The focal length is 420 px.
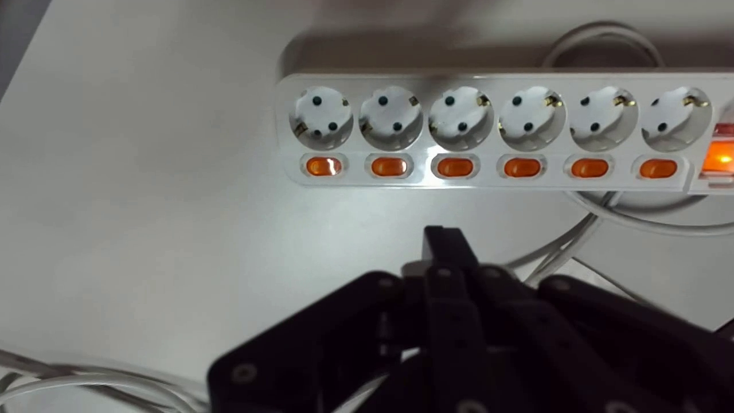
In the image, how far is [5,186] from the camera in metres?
0.311

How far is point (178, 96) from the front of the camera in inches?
11.37

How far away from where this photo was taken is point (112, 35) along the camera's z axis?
27.3 centimetres

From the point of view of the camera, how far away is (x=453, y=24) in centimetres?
27.3

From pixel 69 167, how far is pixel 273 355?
300 mm

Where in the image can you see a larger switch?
(718, 156)

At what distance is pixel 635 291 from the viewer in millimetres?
358

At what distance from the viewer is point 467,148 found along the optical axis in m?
0.263

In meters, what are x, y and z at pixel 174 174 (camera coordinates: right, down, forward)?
(-0.144, -0.025, 0.311)

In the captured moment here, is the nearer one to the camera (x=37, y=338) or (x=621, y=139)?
(x=621, y=139)

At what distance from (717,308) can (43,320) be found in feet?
1.911

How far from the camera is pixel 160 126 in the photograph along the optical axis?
11.68 inches

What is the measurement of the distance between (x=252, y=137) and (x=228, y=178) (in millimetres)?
37

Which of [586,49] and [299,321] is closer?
[299,321]

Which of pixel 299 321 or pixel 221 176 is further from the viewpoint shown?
pixel 221 176

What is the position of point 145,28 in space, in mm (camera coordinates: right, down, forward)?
(-145, -116, 272)

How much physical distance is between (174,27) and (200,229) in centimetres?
14.6

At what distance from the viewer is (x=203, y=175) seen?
0.312 metres
